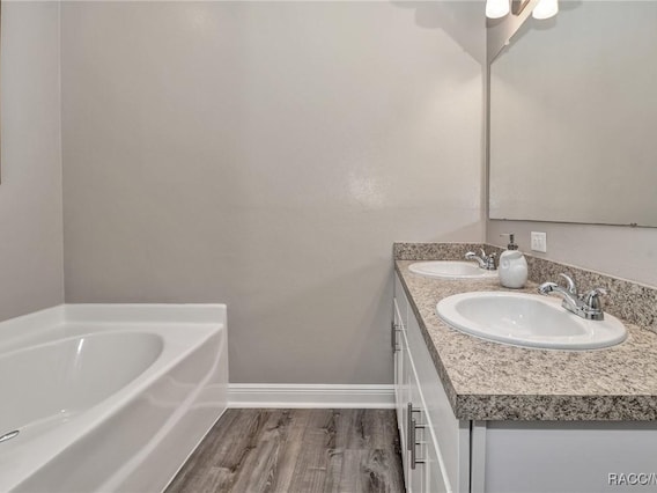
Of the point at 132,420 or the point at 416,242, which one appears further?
the point at 416,242

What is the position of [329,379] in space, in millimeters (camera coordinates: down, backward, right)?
(800, -2065, 3)

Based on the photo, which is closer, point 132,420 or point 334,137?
point 132,420

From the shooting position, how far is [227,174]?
2025 millimetres

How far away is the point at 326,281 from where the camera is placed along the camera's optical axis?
2.05m

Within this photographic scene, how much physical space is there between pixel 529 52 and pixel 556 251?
91 cm

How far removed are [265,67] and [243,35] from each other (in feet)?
0.74

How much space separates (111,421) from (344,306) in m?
1.26

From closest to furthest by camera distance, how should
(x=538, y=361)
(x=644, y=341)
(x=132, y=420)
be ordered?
(x=538, y=361)
(x=644, y=341)
(x=132, y=420)

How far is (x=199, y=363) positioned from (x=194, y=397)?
16 cm

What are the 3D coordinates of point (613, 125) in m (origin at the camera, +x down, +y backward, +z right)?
(-0.36, -1.03, 0.85)

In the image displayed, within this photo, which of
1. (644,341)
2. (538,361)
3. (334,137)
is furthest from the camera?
(334,137)

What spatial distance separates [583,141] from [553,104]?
0.28m

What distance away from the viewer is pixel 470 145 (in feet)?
6.52

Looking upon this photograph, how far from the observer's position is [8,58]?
1722mm

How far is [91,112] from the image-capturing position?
6.68ft

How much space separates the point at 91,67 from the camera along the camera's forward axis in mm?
2027

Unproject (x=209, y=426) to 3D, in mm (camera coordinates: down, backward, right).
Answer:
(971, -1834, -640)

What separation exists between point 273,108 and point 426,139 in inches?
35.9

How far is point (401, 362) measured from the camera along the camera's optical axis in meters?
1.54

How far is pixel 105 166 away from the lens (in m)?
2.04

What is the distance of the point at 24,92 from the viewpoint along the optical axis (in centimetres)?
181
